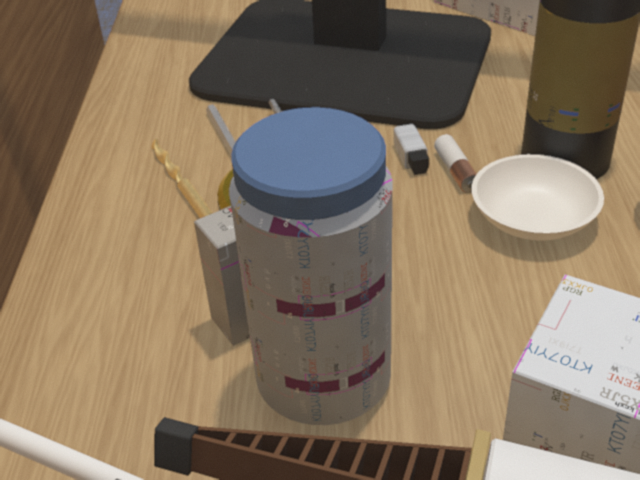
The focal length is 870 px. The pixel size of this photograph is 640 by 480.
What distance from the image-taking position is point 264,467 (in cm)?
31.5

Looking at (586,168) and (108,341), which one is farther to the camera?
(586,168)

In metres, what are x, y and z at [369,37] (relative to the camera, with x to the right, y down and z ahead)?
(0.040, -0.163, 0.702)

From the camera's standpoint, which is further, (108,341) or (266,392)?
(108,341)

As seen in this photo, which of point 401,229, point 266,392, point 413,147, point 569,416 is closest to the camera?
point 569,416

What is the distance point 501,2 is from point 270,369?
0.453 meters

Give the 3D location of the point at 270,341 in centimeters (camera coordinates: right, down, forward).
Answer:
(-2.3, 4.7, 40.2)

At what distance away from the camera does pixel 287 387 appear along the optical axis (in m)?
0.417

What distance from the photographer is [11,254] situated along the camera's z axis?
3.041ft

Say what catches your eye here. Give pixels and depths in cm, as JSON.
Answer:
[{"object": "jar", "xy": [315, 261], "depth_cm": 36.0}, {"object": "battery", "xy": [455, 162], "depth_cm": 58.0}]

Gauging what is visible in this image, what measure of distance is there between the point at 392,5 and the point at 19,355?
1.559ft

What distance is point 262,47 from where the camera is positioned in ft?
2.368

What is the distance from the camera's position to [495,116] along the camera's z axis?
25.36 inches

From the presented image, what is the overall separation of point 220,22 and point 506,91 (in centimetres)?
27.0

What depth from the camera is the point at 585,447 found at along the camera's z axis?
1.247 feet

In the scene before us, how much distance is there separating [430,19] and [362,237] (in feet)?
1.428

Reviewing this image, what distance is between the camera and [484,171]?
55.7 centimetres

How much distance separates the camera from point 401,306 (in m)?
0.498
